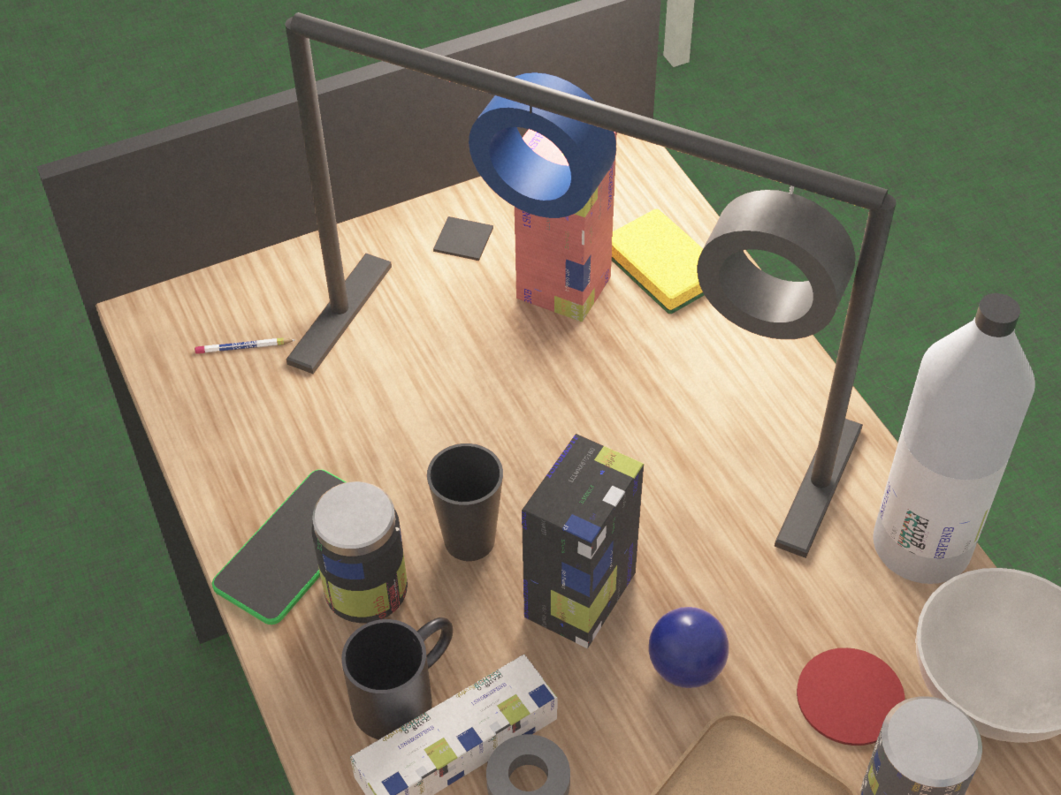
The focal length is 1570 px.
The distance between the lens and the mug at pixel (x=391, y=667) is 132cm.
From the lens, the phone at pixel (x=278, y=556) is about 139cm away.
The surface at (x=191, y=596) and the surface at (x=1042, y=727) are 114cm apart.
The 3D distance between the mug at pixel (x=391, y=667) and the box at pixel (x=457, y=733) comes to 10cm.
